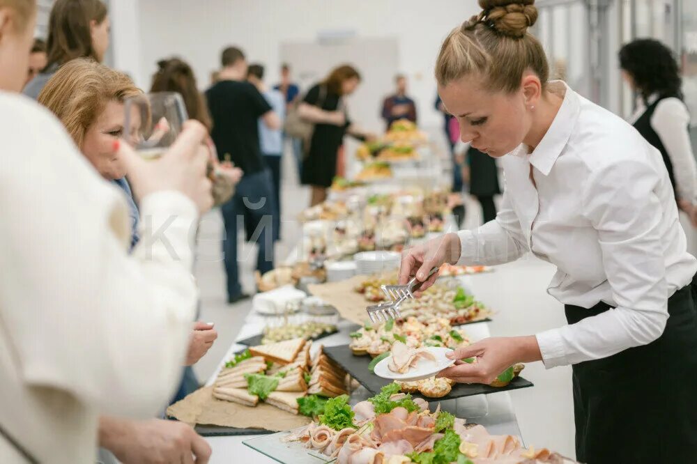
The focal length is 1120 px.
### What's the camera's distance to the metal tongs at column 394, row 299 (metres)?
2.26 m

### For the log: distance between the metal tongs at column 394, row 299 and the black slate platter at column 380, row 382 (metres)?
0.17 m

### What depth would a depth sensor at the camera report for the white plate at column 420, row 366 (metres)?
2.08 m

